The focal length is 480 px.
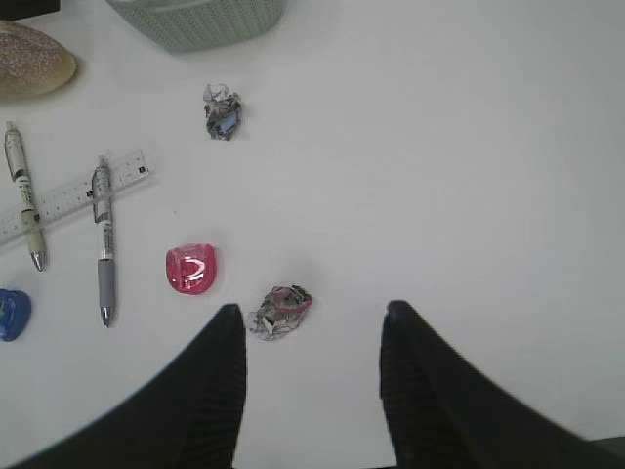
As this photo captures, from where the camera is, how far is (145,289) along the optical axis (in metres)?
0.402

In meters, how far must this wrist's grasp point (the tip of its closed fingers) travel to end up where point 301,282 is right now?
0.267

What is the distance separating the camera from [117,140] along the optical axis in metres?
0.439

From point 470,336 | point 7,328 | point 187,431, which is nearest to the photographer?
point 187,431

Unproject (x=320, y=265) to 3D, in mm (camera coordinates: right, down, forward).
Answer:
(5, 40, 387)

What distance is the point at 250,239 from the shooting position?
40.0 centimetres

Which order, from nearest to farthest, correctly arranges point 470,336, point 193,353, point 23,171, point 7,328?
point 193,353 < point 470,336 < point 7,328 < point 23,171

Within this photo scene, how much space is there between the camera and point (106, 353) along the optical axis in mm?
395

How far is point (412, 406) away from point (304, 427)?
0.980 feet

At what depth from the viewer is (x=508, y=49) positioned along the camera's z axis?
0.410 metres

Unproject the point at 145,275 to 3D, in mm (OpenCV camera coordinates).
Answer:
(-142, 50, 405)

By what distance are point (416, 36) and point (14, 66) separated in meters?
0.348

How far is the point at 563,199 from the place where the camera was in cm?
37.4

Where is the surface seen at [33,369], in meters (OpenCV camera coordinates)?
(-0.232, 0.128, 0.400)

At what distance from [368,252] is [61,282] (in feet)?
0.864

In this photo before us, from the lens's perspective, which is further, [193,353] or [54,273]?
[54,273]

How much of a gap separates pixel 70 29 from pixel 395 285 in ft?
1.309

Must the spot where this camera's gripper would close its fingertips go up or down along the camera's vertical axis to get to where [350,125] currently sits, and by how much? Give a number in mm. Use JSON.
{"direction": "up", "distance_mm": 103}

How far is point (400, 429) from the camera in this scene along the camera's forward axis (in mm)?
101

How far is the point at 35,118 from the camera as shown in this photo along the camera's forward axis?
0.457m

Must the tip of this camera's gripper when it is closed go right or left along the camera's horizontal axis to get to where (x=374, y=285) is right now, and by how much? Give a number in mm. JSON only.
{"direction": "right", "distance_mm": 49}

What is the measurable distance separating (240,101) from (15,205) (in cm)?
22.1

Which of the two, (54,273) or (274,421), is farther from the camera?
(54,273)

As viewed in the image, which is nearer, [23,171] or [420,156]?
[420,156]

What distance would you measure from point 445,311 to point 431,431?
301 millimetres

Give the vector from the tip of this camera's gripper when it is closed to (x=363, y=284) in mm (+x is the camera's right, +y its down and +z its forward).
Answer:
(40, 29, 258)

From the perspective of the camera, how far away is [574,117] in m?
0.388
